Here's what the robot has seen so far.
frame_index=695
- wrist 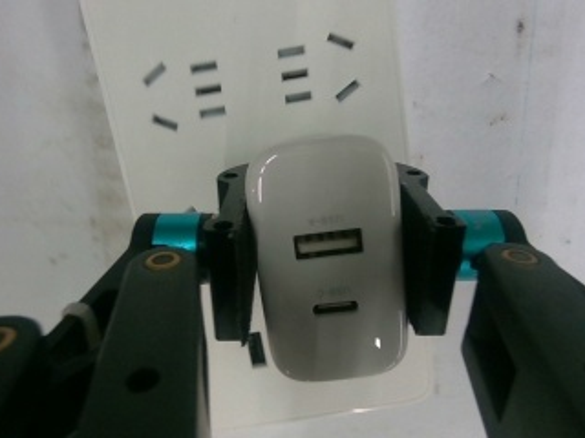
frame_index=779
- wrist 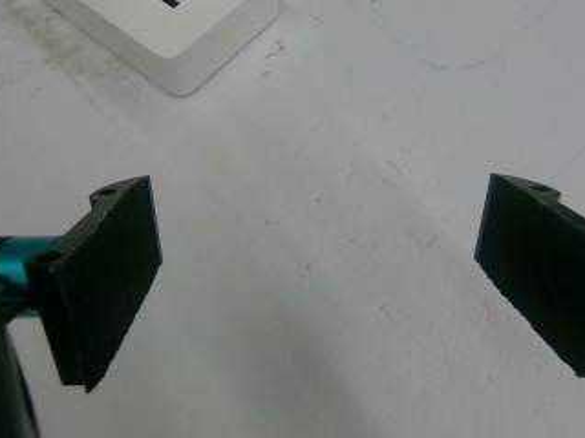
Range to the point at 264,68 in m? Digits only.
0.222

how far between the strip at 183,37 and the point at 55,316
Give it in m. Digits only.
0.162

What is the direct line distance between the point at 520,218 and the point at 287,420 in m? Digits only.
0.122

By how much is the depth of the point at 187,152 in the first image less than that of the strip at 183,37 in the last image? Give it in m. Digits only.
0.072

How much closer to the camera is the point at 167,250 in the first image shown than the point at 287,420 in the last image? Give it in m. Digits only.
0.092

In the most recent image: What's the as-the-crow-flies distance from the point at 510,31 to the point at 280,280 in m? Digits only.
0.207

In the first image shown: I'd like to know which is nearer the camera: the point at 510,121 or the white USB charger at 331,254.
white USB charger at 331,254

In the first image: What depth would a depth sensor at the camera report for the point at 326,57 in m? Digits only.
0.113

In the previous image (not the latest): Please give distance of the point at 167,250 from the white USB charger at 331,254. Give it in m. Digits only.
0.032

